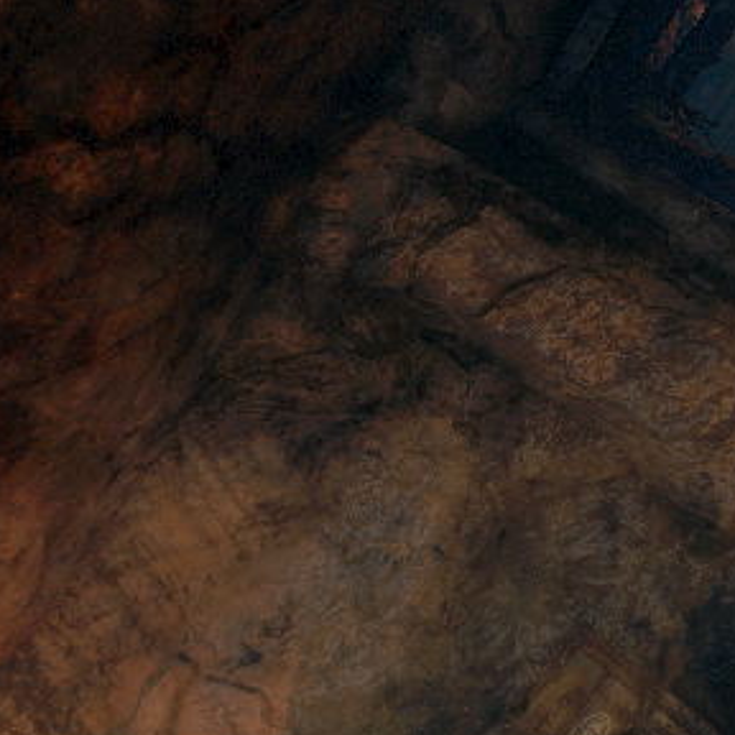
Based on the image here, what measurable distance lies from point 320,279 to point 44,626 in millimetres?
4075

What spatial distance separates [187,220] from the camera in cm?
510

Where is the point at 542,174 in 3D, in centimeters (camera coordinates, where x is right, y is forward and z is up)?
(158, 725, 174)

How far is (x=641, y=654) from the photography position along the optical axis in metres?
7.44

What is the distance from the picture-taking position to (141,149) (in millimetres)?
4348

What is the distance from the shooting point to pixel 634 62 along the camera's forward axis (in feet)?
27.5

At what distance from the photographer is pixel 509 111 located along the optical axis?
694 centimetres

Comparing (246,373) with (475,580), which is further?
(475,580)

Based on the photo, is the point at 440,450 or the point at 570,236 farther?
the point at 440,450

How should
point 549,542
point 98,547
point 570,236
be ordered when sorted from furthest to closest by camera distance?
point 549,542 > point 98,547 > point 570,236

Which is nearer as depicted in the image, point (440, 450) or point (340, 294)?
point (340, 294)

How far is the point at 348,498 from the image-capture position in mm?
8339

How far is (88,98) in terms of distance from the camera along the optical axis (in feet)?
12.6

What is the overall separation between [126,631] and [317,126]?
5208mm

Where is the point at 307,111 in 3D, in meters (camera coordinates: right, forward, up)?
(-0.41, 5.59, 1.78)

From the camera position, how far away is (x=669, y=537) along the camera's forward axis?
7507 millimetres

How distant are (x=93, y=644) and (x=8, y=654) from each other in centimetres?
84

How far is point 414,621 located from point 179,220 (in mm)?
4668

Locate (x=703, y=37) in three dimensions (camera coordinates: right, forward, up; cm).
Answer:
(357, 848, 352)

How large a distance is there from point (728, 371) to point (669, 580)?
247 cm

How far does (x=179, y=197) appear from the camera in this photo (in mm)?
4888

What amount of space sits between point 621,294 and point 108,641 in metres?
5.77

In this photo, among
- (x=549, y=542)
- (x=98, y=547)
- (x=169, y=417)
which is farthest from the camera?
(x=549, y=542)
